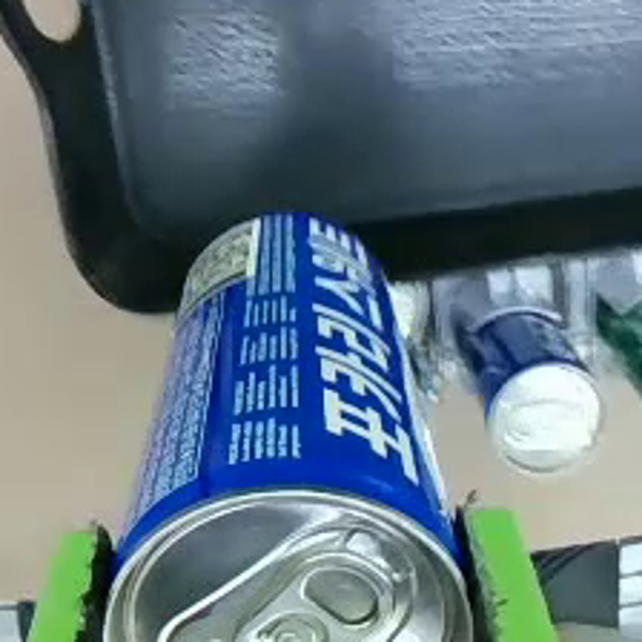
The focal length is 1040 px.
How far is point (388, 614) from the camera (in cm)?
12.9
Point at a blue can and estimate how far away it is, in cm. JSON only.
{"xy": [288, 617], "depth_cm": 13.1}
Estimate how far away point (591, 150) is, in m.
0.377
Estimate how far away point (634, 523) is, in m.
0.589
